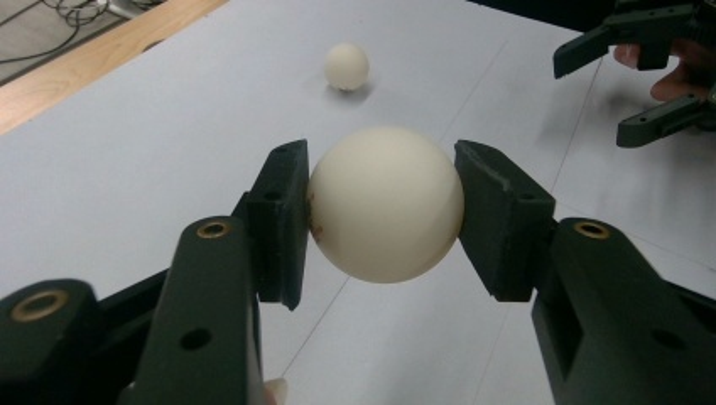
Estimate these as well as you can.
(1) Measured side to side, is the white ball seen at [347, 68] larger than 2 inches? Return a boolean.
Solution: False
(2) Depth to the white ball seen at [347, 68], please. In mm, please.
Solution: 305
